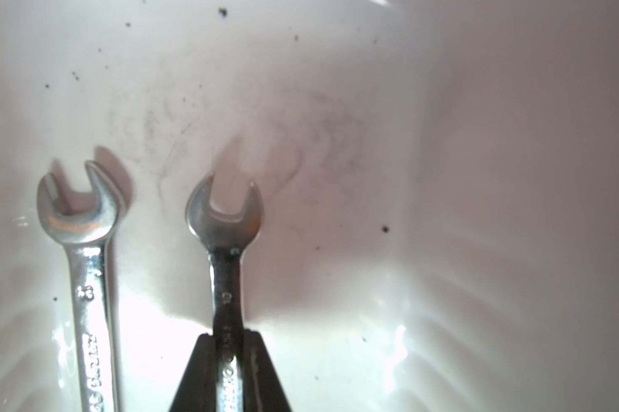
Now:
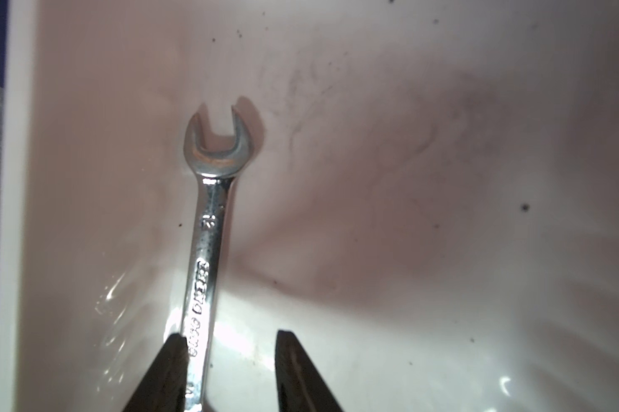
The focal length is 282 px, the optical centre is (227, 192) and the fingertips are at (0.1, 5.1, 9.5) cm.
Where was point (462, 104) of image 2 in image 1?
[322, 126]
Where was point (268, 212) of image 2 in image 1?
[151, 264]
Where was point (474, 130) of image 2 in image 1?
[337, 150]
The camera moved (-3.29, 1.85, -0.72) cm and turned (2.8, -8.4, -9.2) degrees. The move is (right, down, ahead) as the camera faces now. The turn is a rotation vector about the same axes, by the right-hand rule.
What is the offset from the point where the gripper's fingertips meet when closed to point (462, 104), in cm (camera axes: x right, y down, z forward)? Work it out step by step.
Same point in image 1: (322, 126)
Lens distortion: small
With the camera's turn undone = (322, 126) rotated by (-2.8, 8.4, 9.2) degrees = (379, 157)
Parallax in x = 379 - 462 = -83 px
Pixels from centre = 379 - 227 = 152 px
Depth = (focal length * move right - pixels from centre * move ahead) / parallax = (282 * (-3.29) - 152 * (-0.72)) / (-83) = (-927.78 - (-109.44)) / (-83) = -818.34 / (-83) = 9.9 cm
Right of the camera: about 8.3 cm
Down from the camera: about -2.9 cm
From the fingertips = (right, down, depth) - fingertips = (8.3, -2.9, 9.9) - (0.1, 5.1, 9.5) = (8.2, -8.0, 0.4) cm
Would the fingertips close on that exact spot? no
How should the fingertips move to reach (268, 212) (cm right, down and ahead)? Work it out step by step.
Same point in image 1: (151, 264)
Lens distortion: small
With the camera's turn undone = (151, 264) rotated by (-2.8, 8.4, 9.2) degrees = (182, 267)
Parallax in x = 182 - 268 = -86 px
Pixels from centre = 182 - 227 = -45 px
Depth = (focal length * move right - pixels from centre * move ahead) / parallax = (282 * (-3.29) - (-45) * (-0.72)) / (-86) = (-927.78 - 32.4) / (-86) = -960.18 / (-86) = 11.2 cm
Right of the camera = (x - centre x) * depth / focal length = (268 - 227) * 11.2 / 282 = 1.6 cm
Down from the camera = (y - centre y) * depth / focal length = (212 - 192) * 11.2 / 282 = 0.8 cm
From the fingertips = (right, down, depth) - fingertips = (1.6, 0.8, 11.2) - (0.1, 5.1, 9.5) = (1.5, -4.3, 1.7) cm
Would the fingertips close on that exact spot? no
